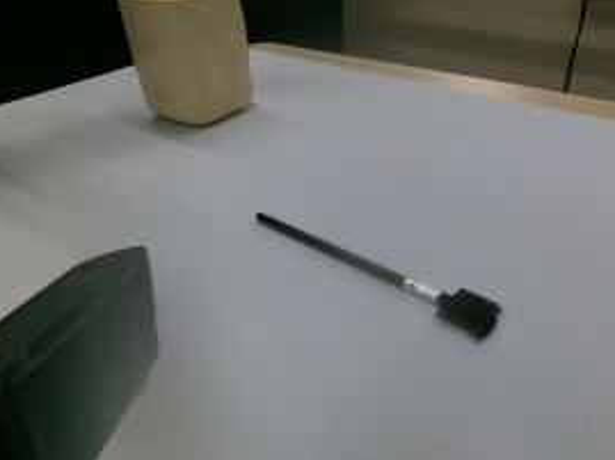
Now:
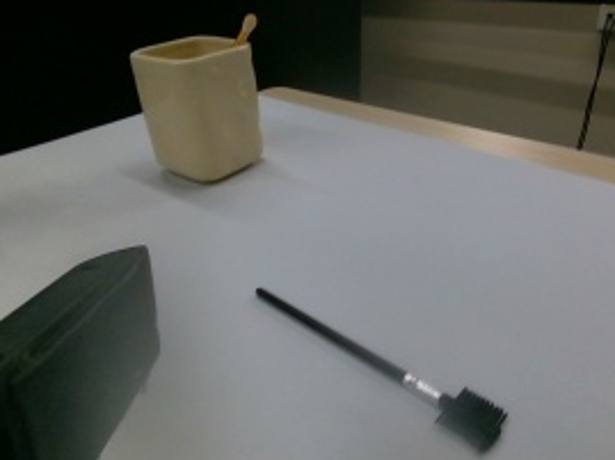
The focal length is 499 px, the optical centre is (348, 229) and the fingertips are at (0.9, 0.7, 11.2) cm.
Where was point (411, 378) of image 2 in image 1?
[411, 282]
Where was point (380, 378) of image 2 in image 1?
[380, 284]
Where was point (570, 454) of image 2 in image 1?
[560, 338]
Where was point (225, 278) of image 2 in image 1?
[222, 207]
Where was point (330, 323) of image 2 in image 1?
[330, 240]
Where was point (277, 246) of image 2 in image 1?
[273, 177]
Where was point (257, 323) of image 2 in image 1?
[257, 245]
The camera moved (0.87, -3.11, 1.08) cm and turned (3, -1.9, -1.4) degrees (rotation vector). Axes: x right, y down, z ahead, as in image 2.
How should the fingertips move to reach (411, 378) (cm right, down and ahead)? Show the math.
Match in image 1: (411, 282)
Lens distortion: small
Corrected for the turn = (411, 282) rotated by (-3, 1.9, 1.4) degrees = (427, 311)
Shift in y = 311 - 378 = -67 px
Pixels from centre = 311 - 229 = 82 px
Depth = (focal length * move down - pixels from centre * move ahead) / shift = (499 * (-3.11) - 82 * 1.08) / (-67) = (-1551.89 - 88.56) / (-67) = -1640.45 / (-67) = 24.5 cm
Right of the camera = (x - centre x) * depth / focal length = (411 - 348) * 24.5 / 499 = 3.1 cm
Down from the camera = (y - centre y) * depth / focal length = (378 - 229) * 24.5 / 499 = 7.3 cm
From the fingertips = (right, down, depth) - fingertips = (3.1, 7.3, 24.5) - (0.9, 0.7, 11.2) = (2.2, 6.6, 13.3) cm
Between the fingers? no
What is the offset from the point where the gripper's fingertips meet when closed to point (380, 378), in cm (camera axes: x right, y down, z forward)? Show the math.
Match in image 1: (380, 284)
Lens distortion: small
Corrected for the turn = (380, 284) rotated by (-3, 1.9, 1.4) degrees = (395, 312)
Shift in y = 312 - 378 = -66 px
Pixels from centre = 312 - 229 = 83 px
Depth = (focal length * move down - pixels from centre * move ahead) / shift = (499 * (-3.11) - 83 * 1.08) / (-66) = (-1551.89 - 89.64) / (-66) = -1641.53 / (-66) = 24.9 cm
Right of the camera = (x - centre x) * depth / focal length = (380 - 348) * 24.9 / 499 = 1.6 cm
Down from the camera = (y - centre y) * depth / focal length = (378 - 229) * 24.9 / 499 = 7.4 cm
From the fingertips = (right, down, depth) - fingertips = (1.6, 7.4, 24.9) - (0.9, 0.7, 11.2) = (0.7, 6.7, 13.7) cm
Between the fingers? no
